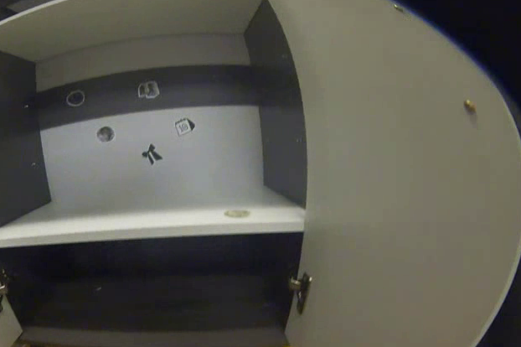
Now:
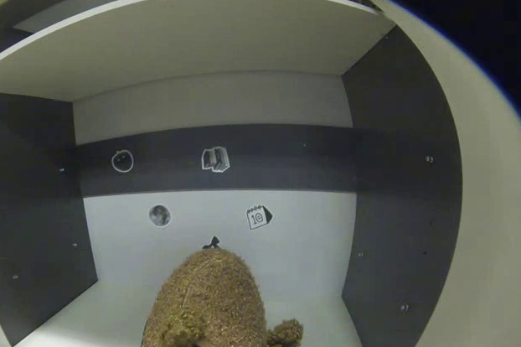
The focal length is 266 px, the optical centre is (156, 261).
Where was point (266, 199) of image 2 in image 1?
[189, 113]
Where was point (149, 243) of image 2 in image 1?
[97, 156]
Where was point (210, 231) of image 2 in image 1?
[147, 141]
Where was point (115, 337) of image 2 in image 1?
[73, 215]
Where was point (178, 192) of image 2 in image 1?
[120, 115]
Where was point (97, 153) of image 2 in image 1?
[53, 96]
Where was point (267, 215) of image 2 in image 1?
[191, 125]
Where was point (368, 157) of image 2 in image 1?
[262, 75]
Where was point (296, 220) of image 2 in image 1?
[214, 127]
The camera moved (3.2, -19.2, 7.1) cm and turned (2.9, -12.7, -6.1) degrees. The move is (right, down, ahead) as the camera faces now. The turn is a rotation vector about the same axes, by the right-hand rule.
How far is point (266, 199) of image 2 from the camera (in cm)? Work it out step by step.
Match in image 1: (189, 113)
Lens distortion: too large to triangulate
Depth ≈ 38.6 cm
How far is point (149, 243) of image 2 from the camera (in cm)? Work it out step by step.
Match in image 1: (97, 156)
Lens distortion: too large to triangulate
Depth ≈ 49.5 cm
